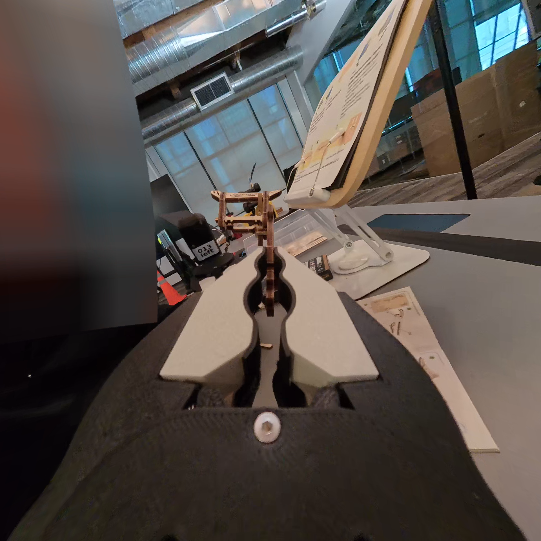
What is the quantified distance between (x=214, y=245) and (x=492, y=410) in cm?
37.1

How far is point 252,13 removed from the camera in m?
2.767

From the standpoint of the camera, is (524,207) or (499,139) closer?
(524,207)

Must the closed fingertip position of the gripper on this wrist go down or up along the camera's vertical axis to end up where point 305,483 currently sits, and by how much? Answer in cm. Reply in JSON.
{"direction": "down", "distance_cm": 5.4}

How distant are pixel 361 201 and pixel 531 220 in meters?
4.033

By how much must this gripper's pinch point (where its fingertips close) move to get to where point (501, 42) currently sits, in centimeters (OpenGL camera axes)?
(368.7, 362.4, -346.4)

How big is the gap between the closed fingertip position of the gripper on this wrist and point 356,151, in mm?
194

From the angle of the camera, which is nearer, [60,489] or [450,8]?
[60,489]

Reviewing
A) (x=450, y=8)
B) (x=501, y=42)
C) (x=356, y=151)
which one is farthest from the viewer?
(x=450, y=8)

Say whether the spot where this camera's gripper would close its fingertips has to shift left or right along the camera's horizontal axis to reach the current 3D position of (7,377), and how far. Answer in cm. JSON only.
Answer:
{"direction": "left", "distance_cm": 22.7}

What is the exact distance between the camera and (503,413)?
157 mm

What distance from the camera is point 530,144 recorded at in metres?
2.484

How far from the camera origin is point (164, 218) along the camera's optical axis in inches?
43.10

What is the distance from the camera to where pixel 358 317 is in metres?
0.083

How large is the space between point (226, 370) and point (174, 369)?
0.048 ft

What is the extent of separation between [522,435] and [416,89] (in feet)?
21.525

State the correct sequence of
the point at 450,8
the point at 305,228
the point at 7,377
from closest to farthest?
the point at 7,377 → the point at 305,228 → the point at 450,8

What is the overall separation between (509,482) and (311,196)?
0.997 feet

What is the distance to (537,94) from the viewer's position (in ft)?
8.476

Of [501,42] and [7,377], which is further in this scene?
[501,42]

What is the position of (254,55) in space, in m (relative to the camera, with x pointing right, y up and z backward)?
(-0.305, 4.133, -4.355)

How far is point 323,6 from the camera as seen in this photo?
3222mm

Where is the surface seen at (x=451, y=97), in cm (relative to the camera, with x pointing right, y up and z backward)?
(108.5, 103.8, -135.8)

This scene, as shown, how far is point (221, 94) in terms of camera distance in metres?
4.010

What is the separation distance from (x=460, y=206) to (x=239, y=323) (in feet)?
1.917

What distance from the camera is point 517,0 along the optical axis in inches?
133.63

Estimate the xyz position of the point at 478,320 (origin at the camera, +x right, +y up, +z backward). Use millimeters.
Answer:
(209, -50, -228)
